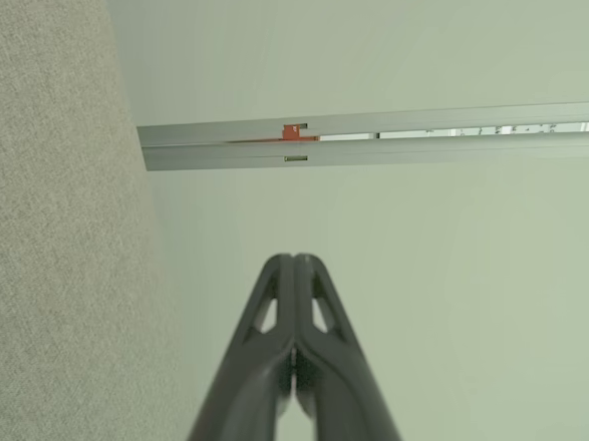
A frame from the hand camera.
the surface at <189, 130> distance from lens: 73 cm
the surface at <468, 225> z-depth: 77 cm
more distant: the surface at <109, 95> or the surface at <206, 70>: the surface at <206, 70>
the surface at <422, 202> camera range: 76 cm
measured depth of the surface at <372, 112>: 70 cm
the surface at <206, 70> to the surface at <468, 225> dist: 45 cm
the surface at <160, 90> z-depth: 71 cm
